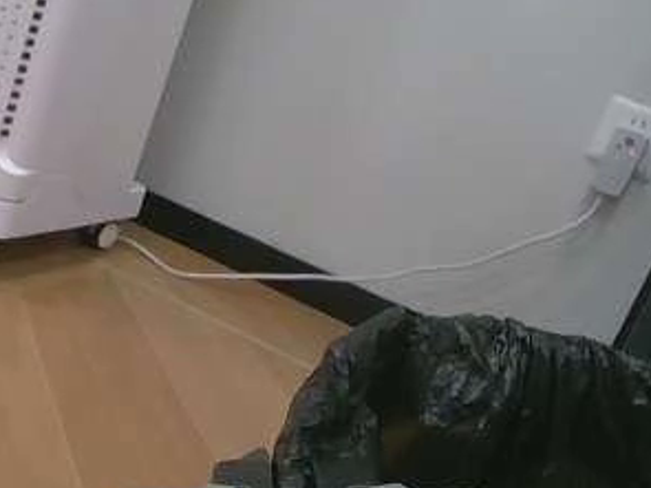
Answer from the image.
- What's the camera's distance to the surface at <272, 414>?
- 0.91 meters
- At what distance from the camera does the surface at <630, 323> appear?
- 0.99 meters
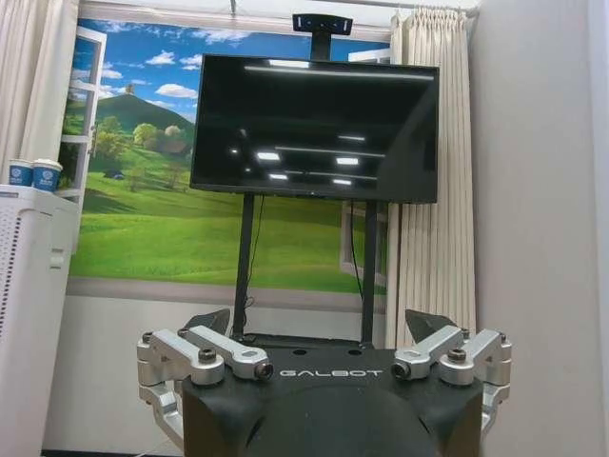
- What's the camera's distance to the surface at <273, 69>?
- 1.49 meters
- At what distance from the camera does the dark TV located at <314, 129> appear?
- 1.46 meters
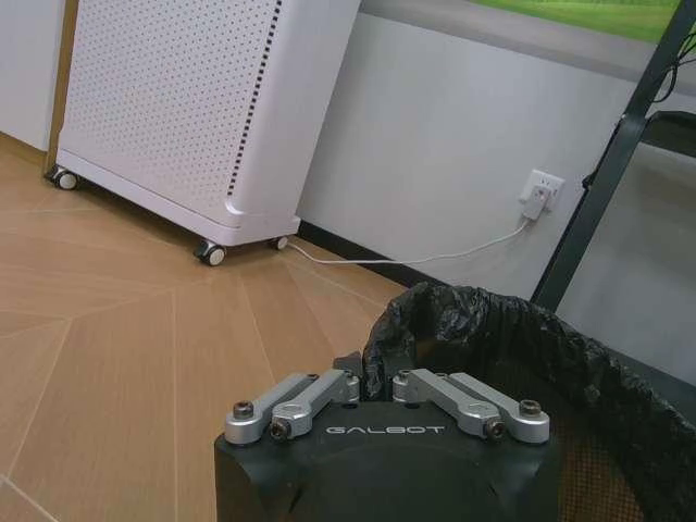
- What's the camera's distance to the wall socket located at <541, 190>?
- 1.09 meters
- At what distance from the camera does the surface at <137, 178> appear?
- 0.99 meters
